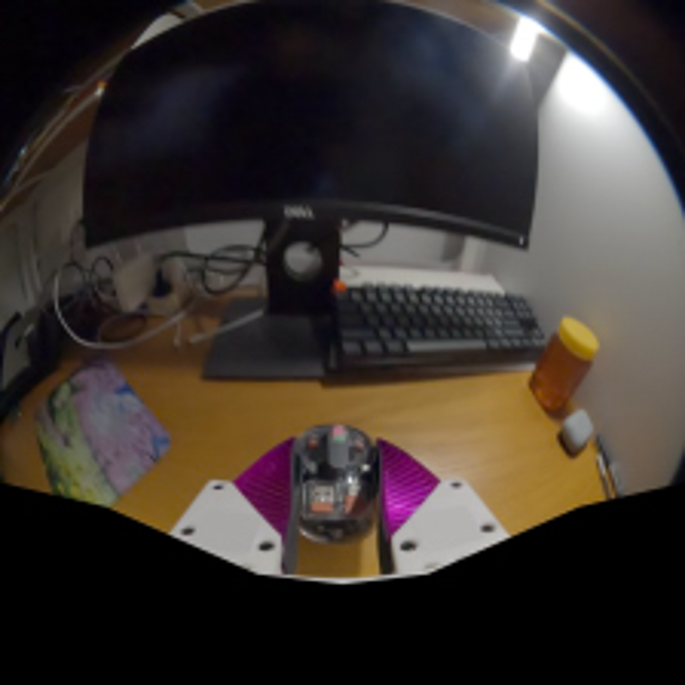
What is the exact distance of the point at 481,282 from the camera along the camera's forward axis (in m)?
0.478

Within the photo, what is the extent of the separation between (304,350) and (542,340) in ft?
1.247

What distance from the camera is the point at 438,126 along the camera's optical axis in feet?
0.605

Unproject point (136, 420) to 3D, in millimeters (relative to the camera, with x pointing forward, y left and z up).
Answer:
(228, 239, -91)

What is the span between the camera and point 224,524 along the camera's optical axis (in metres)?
0.069

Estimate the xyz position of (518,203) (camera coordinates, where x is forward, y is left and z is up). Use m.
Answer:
(0.234, -0.209, 0.165)

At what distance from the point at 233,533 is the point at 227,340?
1.018 feet

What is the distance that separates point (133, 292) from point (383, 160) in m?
0.426

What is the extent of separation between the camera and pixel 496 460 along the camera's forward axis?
0.769 ft

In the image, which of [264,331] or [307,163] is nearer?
[307,163]

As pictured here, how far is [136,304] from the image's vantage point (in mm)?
357

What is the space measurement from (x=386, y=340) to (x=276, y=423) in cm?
15.2

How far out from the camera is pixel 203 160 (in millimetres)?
179

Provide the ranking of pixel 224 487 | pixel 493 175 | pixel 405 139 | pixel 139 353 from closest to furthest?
pixel 224 487
pixel 405 139
pixel 493 175
pixel 139 353

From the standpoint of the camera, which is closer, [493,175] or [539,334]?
[493,175]

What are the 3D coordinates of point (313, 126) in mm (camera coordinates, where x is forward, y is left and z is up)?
(180, 26, 192)

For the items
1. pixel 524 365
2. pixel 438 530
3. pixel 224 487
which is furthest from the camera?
pixel 524 365

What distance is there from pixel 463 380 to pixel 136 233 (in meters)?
0.439

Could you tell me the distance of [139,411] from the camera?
0.239 metres

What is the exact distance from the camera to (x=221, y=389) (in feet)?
0.948

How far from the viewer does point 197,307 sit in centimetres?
42.7

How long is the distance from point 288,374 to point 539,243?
0.469 m
